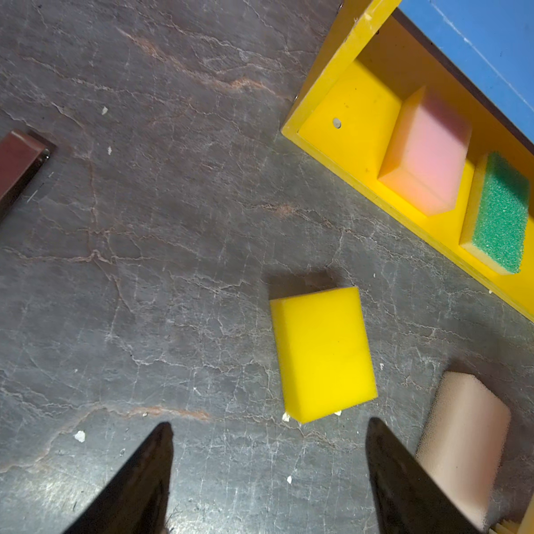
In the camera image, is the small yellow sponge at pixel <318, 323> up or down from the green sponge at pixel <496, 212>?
Down.
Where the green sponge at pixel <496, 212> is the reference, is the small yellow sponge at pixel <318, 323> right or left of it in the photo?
Left.
